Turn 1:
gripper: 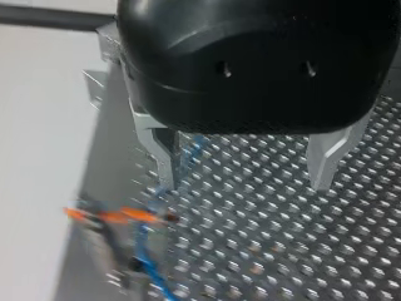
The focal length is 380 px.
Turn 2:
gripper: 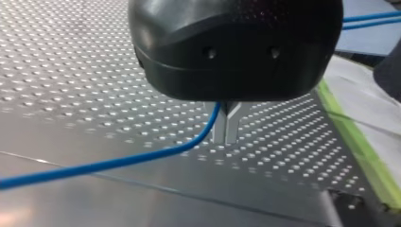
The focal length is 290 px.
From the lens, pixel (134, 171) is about 0.268 m away.
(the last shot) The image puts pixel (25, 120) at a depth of 0.275 m.
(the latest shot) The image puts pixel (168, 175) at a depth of 0.277 m.
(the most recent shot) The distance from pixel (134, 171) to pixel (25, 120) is 0.116 m.
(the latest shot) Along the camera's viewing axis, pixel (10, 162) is 0.234 m out.
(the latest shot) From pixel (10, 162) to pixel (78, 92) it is 0.123 m.
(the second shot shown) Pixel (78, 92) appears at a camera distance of 0.336 m.
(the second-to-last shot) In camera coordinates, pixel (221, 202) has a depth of 0.344 m.
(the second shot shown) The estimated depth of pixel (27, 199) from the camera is 0.213 m.
